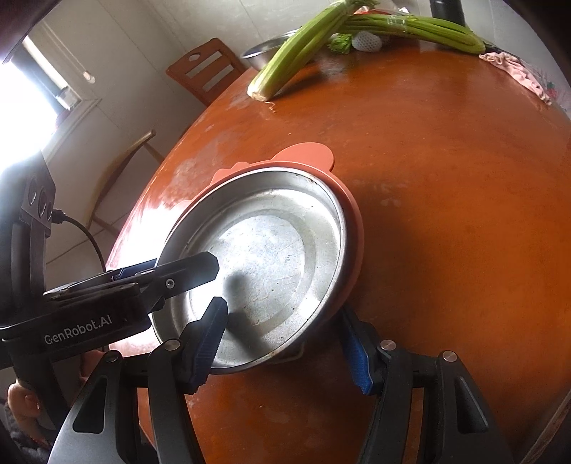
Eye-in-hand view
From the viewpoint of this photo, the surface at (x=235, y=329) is 120 mm away.
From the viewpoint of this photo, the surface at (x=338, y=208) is 105 mm away.
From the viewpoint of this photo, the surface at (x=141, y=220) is 277 mm away.
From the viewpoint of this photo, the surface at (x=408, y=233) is 132 mm away.
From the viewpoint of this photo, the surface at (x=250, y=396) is 121 mm away.
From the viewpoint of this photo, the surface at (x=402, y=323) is 110 mm away.
